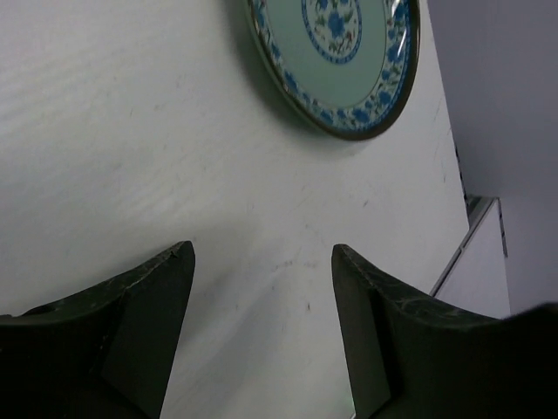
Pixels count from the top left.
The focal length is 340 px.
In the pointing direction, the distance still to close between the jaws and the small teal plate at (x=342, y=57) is 126 mm.
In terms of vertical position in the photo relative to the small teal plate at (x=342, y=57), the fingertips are further down.
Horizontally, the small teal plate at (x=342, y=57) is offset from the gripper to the right.
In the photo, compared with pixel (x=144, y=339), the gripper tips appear higher.
